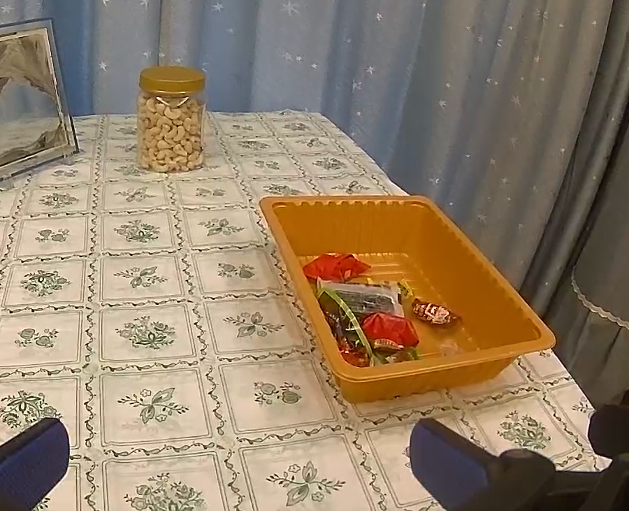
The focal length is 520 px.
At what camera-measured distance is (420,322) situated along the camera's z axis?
52.2cm

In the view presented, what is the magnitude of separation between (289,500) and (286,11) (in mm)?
897

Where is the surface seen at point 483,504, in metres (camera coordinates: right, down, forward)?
(0.029, 0.040, 0.077)

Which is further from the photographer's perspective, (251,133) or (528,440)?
(251,133)

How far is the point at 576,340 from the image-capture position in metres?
1.39

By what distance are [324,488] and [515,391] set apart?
0.22 meters

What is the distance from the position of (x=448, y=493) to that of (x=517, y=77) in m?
1.38

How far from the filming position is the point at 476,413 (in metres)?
0.43

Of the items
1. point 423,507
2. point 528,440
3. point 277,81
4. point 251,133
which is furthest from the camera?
point 277,81

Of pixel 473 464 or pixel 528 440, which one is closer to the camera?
pixel 473 464

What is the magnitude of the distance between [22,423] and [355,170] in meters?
0.60

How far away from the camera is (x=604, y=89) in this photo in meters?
1.25

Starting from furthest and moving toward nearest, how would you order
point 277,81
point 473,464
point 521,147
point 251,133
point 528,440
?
point 521,147 → point 277,81 → point 251,133 → point 528,440 → point 473,464

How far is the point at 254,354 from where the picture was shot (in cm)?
45.0

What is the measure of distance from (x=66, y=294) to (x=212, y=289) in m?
0.15

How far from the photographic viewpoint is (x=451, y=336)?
1.675 ft

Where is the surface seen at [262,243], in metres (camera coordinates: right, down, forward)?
(-0.060, -0.014, 0.599)

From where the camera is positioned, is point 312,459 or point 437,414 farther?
point 437,414

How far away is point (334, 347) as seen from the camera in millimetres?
380

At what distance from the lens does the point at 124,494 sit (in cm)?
30.9

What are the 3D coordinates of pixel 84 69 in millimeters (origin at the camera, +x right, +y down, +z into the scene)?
(-428, -368, 892)

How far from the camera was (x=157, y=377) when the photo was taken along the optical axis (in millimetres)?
406

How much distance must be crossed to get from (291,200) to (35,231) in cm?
30.1
